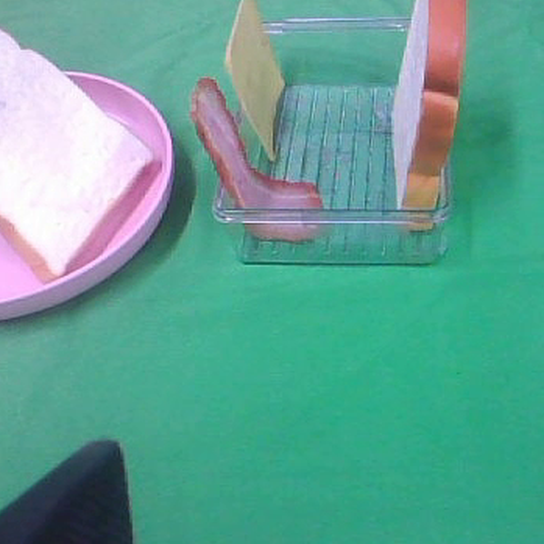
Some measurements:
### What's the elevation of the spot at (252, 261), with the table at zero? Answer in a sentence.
Measured up from the table, the spot at (252, 261) is at 0.0 centimeters.

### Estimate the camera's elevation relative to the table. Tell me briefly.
The lens's height over the table is 34.9 centimeters.

